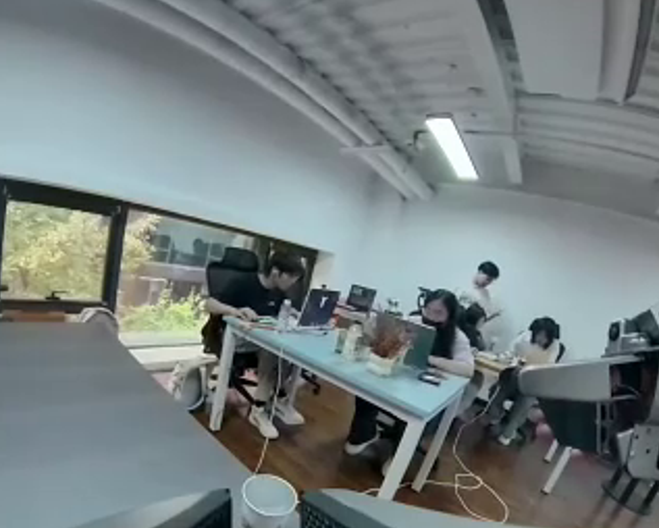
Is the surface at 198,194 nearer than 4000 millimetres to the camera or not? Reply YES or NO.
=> YES
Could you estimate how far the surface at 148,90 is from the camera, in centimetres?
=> about 171.9 centimetres
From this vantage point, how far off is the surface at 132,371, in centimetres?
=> about 64.6 centimetres
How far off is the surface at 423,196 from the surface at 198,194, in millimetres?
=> about 2647 millimetres
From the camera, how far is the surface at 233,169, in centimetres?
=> about 235.9 centimetres
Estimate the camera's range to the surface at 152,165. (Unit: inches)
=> about 72.2 inches
